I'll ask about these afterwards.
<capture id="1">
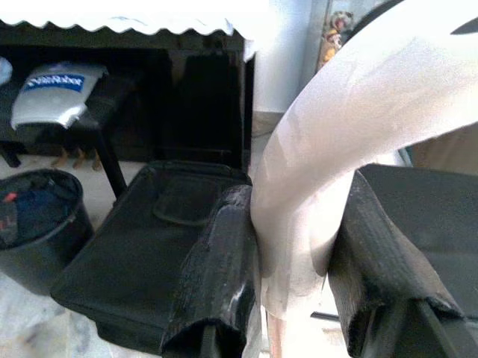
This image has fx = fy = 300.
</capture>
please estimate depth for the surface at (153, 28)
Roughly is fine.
24 inches
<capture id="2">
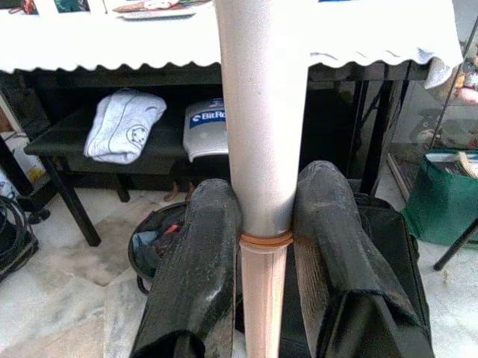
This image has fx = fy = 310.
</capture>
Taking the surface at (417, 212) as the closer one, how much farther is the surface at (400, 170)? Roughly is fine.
9 inches
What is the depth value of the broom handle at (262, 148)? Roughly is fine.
3 inches
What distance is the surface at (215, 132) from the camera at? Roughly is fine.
30 inches
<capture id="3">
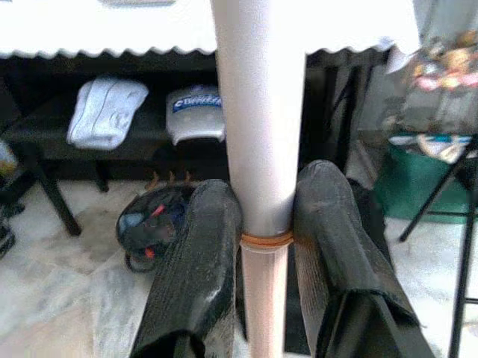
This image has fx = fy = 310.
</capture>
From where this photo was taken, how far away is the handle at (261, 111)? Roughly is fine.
3 inches
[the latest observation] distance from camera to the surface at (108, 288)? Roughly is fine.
38 inches
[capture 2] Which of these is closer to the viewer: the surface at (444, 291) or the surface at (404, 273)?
the surface at (404, 273)
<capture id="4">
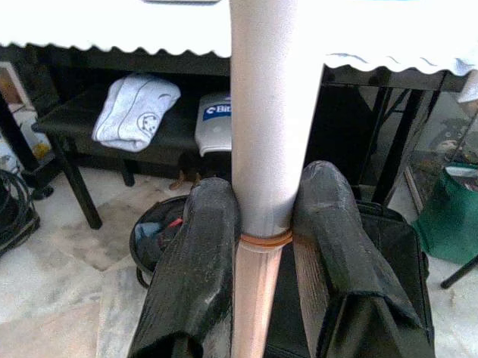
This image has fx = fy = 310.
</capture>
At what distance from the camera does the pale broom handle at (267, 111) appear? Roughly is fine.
3 inches
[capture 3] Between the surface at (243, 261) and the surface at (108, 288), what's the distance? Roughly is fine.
39 inches
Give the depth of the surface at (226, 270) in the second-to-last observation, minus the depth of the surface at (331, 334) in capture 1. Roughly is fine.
-27 inches
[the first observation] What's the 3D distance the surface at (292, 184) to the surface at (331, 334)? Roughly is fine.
33 inches
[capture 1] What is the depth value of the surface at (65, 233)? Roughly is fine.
30 inches
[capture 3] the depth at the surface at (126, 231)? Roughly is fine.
31 inches
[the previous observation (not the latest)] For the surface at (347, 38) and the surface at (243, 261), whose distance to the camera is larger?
the surface at (347, 38)
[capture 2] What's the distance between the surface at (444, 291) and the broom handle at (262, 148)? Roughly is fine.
42 inches
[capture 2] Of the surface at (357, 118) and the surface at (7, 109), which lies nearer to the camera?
the surface at (357, 118)
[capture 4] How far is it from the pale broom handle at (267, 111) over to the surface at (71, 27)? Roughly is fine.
32 inches
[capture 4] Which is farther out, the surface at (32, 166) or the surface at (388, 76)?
the surface at (32, 166)
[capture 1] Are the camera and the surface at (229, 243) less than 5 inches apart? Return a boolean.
true
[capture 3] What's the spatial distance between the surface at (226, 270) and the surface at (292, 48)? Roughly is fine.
2 inches
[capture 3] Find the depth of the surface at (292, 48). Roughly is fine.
3 inches
